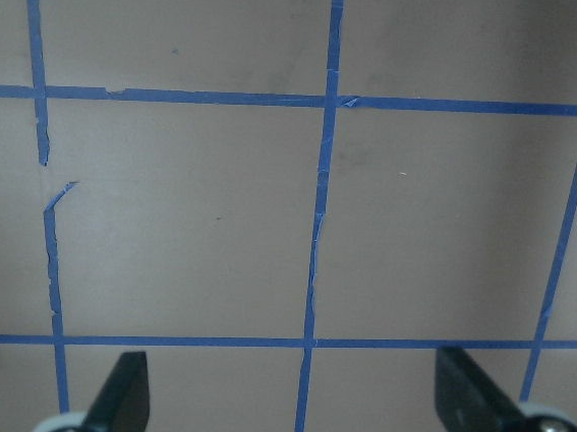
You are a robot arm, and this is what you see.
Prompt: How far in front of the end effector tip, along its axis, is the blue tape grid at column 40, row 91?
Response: Roughly 24.3 centimetres ahead of the tips.

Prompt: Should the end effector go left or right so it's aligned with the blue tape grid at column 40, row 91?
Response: Confirmed: left.

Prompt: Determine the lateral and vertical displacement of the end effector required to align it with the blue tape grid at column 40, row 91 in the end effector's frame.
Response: Move 19.1 centimetres left and 11.4 centimetres up.

